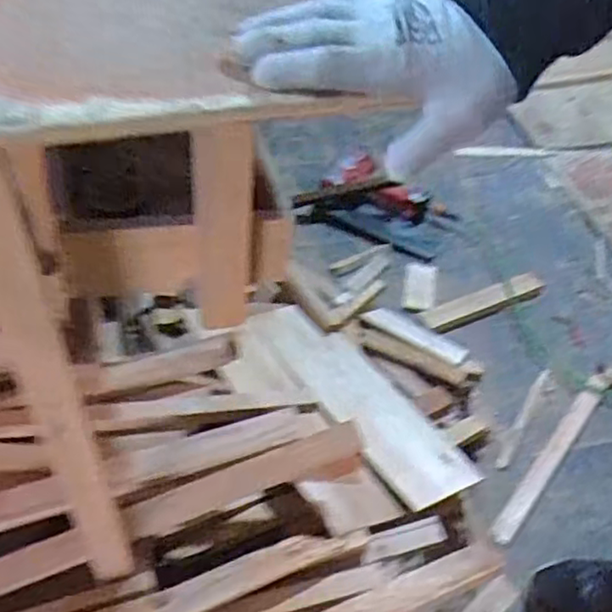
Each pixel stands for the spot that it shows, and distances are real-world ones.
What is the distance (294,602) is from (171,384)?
0.350 m

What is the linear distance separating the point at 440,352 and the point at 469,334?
86 mm

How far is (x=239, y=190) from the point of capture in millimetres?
532

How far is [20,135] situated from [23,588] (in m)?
0.633

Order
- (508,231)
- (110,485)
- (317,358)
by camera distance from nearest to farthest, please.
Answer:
(110,485) → (317,358) → (508,231)

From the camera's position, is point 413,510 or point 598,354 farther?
point 598,354

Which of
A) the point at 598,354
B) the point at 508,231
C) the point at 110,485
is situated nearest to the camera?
the point at 110,485

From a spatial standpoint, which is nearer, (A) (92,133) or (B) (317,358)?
(A) (92,133)

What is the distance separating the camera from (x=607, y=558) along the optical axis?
3.365 feet

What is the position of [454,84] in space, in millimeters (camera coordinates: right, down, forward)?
(80, -119, 366)

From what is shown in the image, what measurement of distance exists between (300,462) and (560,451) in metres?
0.563

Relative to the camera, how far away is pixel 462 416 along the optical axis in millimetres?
1168

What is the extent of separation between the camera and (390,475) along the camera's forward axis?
992 mm

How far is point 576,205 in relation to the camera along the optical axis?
1607mm

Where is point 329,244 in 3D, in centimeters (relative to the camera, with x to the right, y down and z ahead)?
(5.3, -13.7, 150.8)

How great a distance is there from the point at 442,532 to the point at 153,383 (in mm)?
451

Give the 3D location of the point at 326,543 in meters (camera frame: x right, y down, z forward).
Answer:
(0.025, 0.294, 0.821)

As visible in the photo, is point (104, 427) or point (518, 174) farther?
point (518, 174)

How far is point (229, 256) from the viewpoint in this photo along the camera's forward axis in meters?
0.580

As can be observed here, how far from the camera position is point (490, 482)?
1.115 metres

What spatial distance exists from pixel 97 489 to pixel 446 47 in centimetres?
67.1

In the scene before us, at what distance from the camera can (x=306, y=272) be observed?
4.695 feet

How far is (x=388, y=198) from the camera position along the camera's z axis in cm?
156.4
